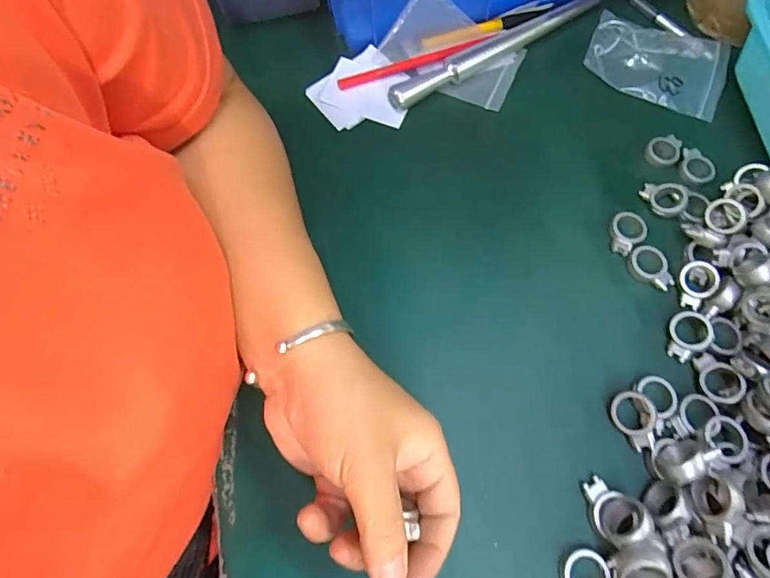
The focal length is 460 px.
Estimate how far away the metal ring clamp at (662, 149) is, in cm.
38.0
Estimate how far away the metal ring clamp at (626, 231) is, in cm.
34.8
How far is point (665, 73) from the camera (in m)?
0.403
